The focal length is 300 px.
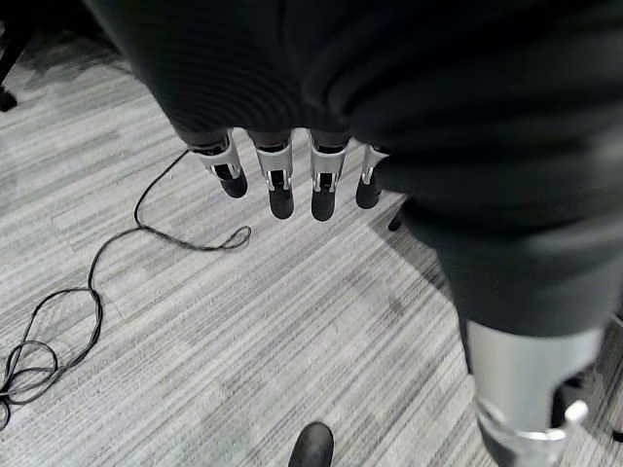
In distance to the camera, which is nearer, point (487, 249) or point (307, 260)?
point (487, 249)

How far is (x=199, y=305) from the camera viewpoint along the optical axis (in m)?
0.62

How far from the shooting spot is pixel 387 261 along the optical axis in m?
0.75

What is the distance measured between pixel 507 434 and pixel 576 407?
21mm

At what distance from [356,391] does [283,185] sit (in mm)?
545

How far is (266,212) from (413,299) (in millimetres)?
411

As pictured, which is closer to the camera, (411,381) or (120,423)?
(120,423)

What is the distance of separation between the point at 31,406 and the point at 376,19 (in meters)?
0.72

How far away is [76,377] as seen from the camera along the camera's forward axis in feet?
1.74

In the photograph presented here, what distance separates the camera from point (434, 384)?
2.089ft

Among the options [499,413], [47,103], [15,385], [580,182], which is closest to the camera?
[580,182]

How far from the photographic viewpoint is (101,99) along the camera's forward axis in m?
0.80

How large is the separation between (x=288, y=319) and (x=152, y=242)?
34.0 centimetres

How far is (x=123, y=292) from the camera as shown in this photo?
0.61m

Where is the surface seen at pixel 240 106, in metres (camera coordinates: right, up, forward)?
(-0.018, 0.034, 0.073)

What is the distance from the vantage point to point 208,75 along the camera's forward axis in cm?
6.1

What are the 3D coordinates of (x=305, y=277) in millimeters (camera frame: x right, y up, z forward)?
(-29, -60, 694)

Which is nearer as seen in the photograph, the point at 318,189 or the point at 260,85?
the point at 260,85

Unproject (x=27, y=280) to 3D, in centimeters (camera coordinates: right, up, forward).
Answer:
(-55.4, -5.6, 58.4)

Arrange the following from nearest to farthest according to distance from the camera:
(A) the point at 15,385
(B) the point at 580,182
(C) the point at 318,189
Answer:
1. (B) the point at 580,182
2. (C) the point at 318,189
3. (A) the point at 15,385

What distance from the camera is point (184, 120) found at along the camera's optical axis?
3.19 inches

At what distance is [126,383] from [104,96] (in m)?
0.73

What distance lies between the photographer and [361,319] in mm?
673
